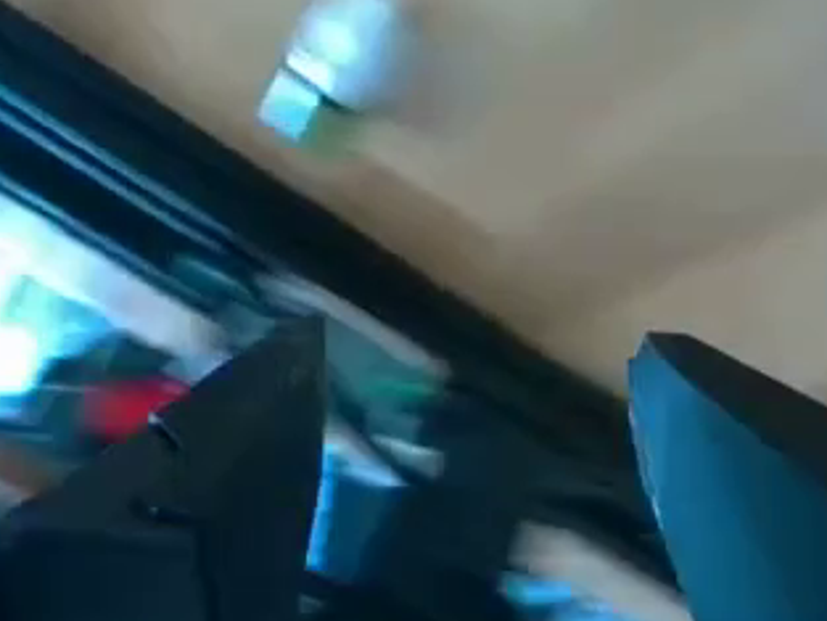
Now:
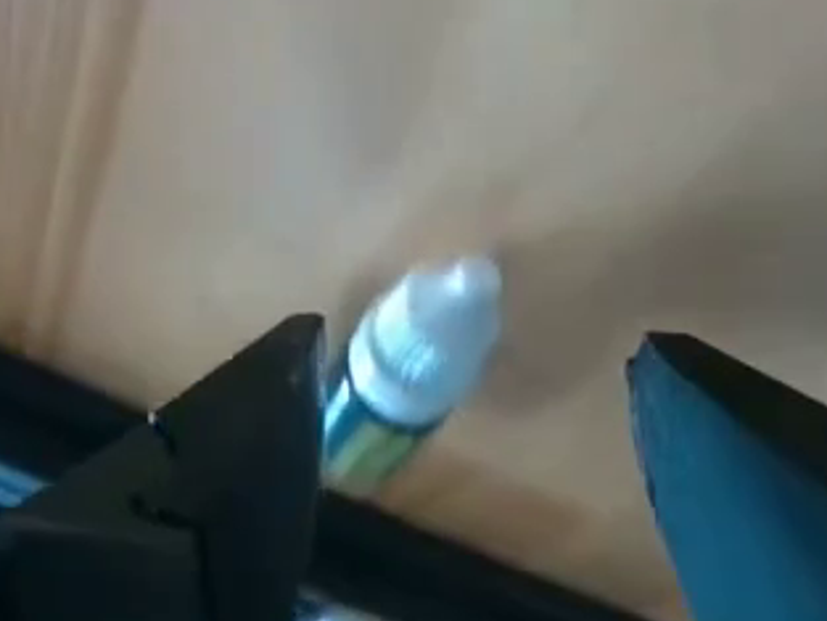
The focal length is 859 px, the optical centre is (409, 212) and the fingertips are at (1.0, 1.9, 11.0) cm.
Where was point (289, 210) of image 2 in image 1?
out of view
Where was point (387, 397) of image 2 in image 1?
[329, 81]
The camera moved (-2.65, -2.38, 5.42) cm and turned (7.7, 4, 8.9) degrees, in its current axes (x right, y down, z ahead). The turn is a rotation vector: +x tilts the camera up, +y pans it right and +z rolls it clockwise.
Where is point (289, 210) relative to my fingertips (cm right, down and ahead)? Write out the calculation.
Same point in image 1: out of view, so can't triangulate
Estimated depth ≈ 12.1 cm
Right of the camera = (x - centre x) × depth / focal length = (289 - 409) × 12.1 / 859 = -1.7 cm
Down from the camera = (y - centre y) × depth / focal length = (210 - 212) × 12.1 / 859 = 0.0 cm
From the fingertips = (right, down, depth) - fingertips = (-1.7, 0.0, 12.1) - (1.0, 1.9, 11.0) = (-2.7, -1.9, 1.1) cm
Between the fingers? no
